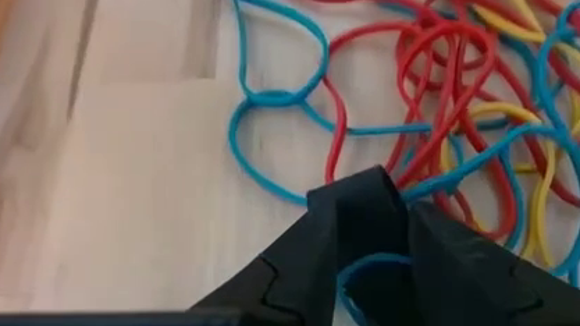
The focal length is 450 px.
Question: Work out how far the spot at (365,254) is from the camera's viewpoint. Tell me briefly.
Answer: Maybe 105 millimetres.

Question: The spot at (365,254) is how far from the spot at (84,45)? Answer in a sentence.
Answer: The distance is about 115 millimetres.

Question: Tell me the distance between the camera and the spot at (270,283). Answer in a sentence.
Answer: It's 67 millimetres away.

